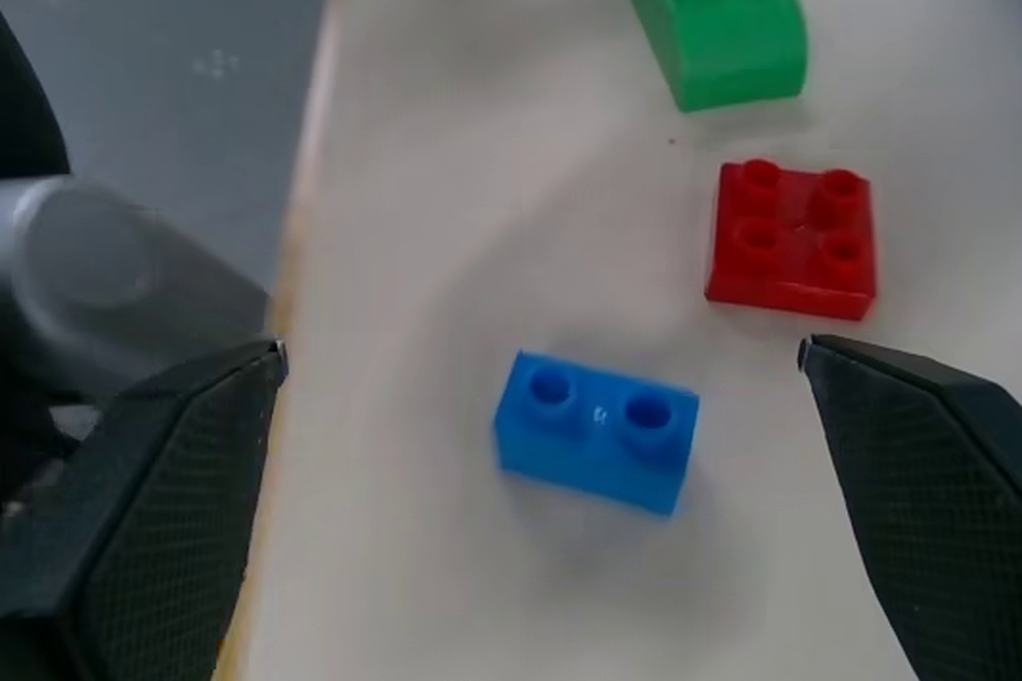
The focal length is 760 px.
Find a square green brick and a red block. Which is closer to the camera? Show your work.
Square green brick: at (716, 4), depth: about 19.7 cm
Red block: at (793, 230), depth: about 17.0 cm
Comparison: 17.0 < 19.7
Closer to the camera: red block
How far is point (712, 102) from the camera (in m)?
0.207
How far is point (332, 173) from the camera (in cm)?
20.2
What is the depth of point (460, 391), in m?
0.166
